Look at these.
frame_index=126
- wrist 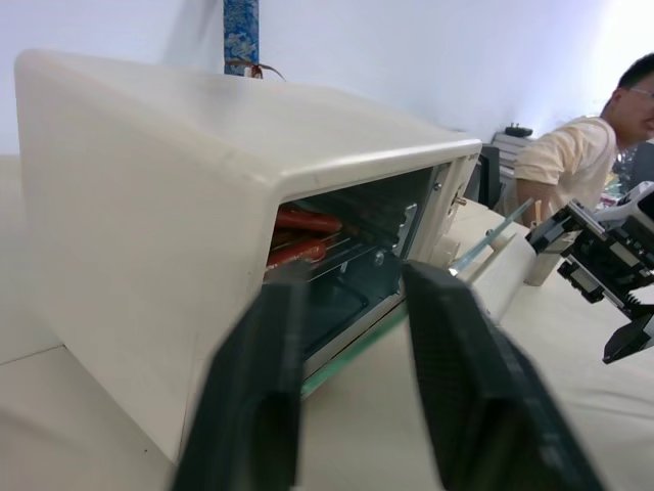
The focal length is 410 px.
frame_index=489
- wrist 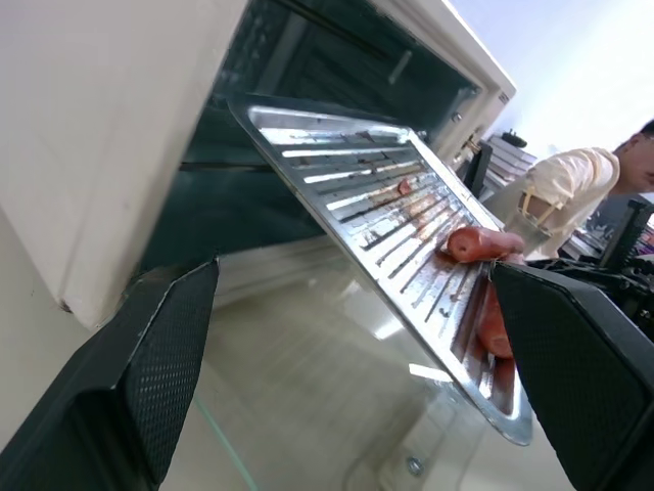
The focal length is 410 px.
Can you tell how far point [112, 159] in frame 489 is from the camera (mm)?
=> About 139 millimeters.
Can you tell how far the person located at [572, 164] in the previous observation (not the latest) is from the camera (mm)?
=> Around 986 millimeters.
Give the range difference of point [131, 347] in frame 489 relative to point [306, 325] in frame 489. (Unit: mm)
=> Looks like -207 millimeters.
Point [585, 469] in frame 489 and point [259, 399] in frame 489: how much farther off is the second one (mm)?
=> Roughly 142 millimeters farther from the camera.
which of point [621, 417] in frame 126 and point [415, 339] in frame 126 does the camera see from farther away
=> Point [621, 417] in frame 126, by depth.
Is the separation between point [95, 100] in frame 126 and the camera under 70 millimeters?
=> Nope
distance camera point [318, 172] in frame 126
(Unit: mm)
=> It's about 151 millimeters away.
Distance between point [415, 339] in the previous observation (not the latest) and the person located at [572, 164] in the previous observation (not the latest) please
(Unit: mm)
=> My estimate is 1103 millimeters.
